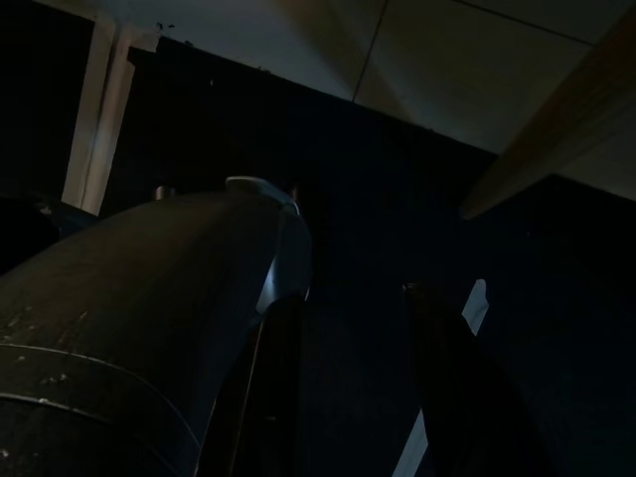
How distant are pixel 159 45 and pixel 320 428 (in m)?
0.663

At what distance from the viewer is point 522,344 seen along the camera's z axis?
0.617 m

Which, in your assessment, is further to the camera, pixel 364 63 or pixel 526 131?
pixel 364 63

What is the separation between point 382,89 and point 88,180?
1.619 feet

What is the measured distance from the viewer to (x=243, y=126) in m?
0.625

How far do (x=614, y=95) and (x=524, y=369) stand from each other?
548 mm

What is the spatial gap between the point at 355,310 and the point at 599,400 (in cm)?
40.3

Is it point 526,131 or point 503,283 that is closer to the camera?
point 526,131

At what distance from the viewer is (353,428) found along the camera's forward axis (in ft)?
2.139

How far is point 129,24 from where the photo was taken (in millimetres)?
618

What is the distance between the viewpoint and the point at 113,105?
0.639 meters

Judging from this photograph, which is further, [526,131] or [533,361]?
[533,361]

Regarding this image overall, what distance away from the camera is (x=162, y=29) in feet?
2.015

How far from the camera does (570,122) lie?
0.227 metres

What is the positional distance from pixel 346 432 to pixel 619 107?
24.15 inches

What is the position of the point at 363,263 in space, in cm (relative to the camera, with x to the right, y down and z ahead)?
(6.9, 4.9, 62.8)

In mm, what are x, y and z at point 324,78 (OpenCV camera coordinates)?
(9, -233, 604)

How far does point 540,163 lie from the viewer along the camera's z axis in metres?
0.290

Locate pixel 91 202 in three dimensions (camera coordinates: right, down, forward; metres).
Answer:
(-0.376, -0.050, 0.661)

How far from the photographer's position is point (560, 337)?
0.613 metres

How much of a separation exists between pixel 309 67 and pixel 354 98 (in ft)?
0.271
